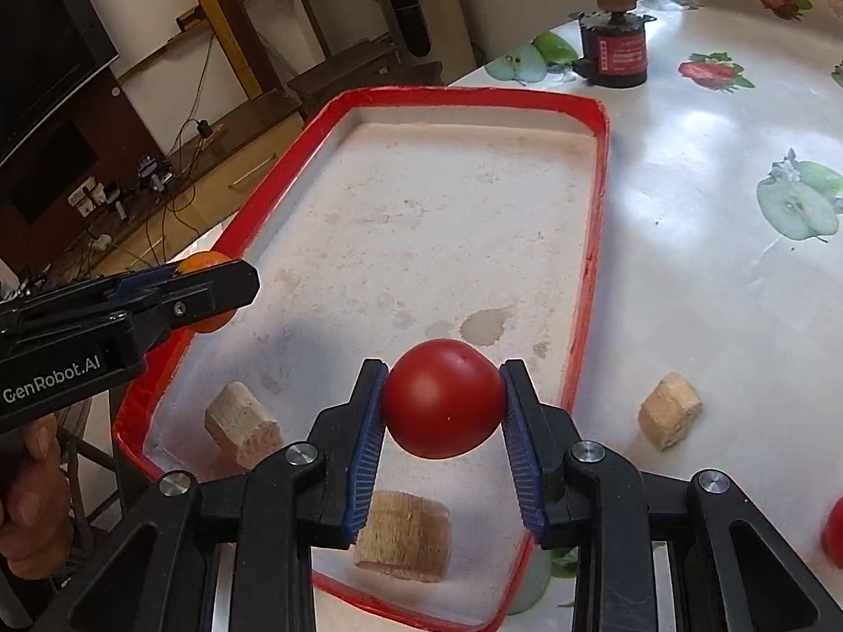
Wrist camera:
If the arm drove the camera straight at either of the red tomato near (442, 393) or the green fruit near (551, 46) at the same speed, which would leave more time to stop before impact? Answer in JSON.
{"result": "the green fruit"}
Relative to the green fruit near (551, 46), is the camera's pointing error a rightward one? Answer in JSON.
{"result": "no"}
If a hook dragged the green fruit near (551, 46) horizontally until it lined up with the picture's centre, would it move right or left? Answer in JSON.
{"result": "left"}
